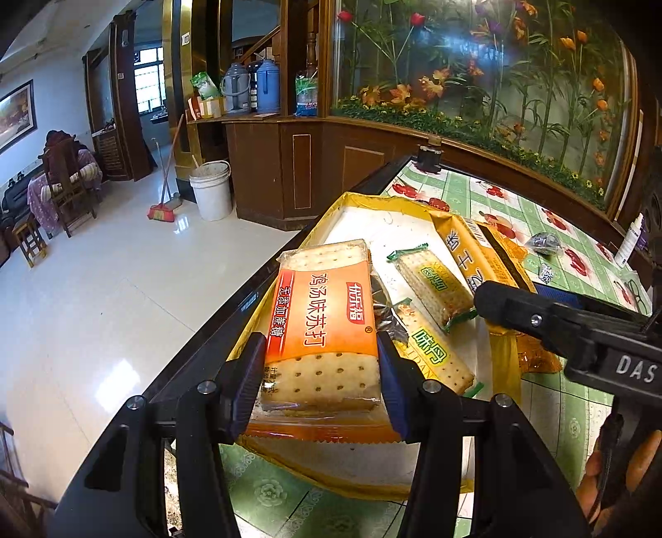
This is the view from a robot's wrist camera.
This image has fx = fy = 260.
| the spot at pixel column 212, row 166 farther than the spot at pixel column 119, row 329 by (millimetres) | 635 |
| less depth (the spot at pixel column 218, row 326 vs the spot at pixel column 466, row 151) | spot at pixel column 218, row 326 |
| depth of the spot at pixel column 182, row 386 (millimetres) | 162 |
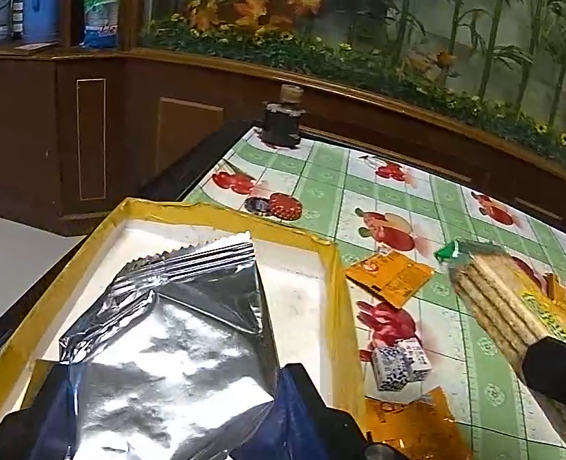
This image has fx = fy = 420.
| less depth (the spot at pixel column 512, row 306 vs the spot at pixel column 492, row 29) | spot at pixel column 512, row 306 |
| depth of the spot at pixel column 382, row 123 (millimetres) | 1287 |
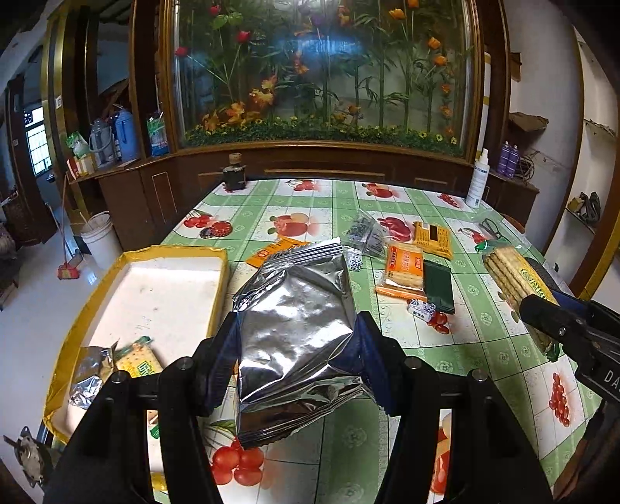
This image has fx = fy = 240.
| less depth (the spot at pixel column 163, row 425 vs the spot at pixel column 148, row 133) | spot at pixel column 163, row 425 |
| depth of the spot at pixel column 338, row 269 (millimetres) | 125 |
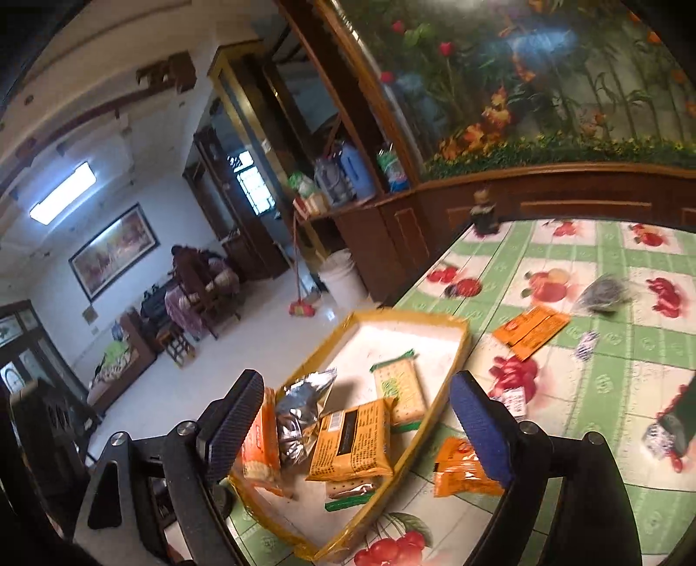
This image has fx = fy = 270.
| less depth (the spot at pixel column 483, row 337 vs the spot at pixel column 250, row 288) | spot at pixel column 483, row 337 |
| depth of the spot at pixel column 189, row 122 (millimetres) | 2565 |
